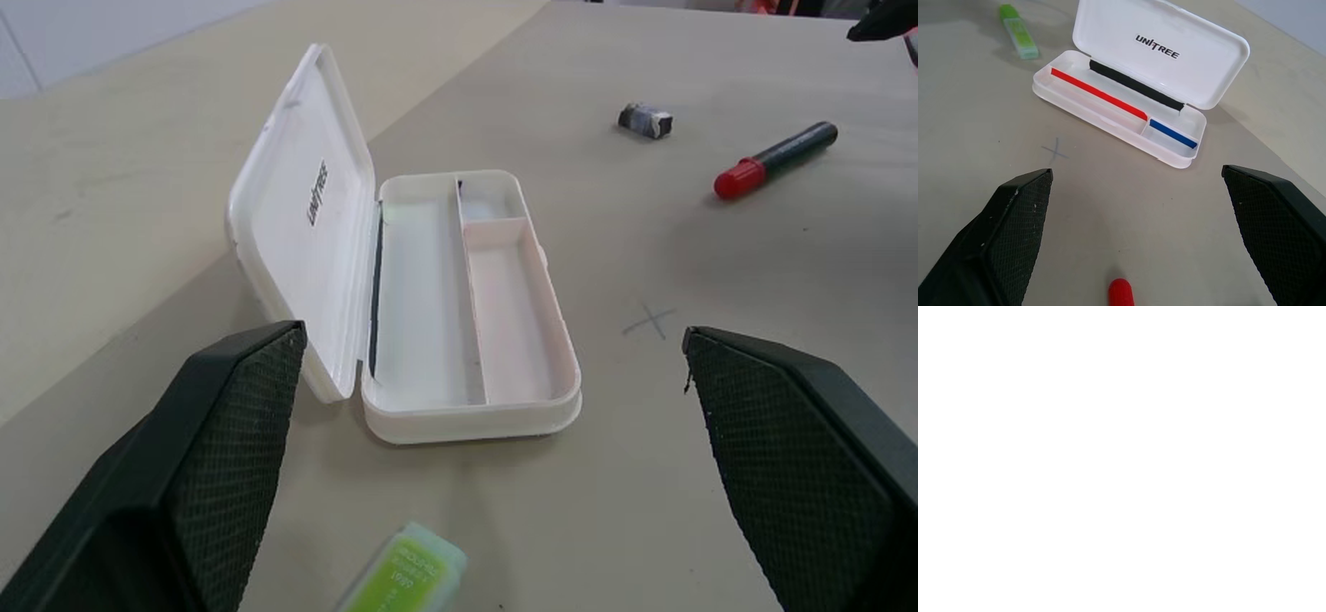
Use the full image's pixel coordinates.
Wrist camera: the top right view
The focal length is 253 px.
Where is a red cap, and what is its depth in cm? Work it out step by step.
Position in the image: (1120, 294)
Opposite edges: (1108, 291), (1132, 291)
Apparent size = 1132 - 1108 = 24 px
Actual size ≈ 1.8 cm
Depth = focal length × actual size / apparent size = 253 × 1.8 / 24 = 19.0 cm
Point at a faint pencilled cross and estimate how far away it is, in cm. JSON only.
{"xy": [1053, 151], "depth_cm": 24.7}
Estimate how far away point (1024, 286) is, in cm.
7.2
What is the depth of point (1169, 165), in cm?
26.7
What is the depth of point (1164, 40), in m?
0.305
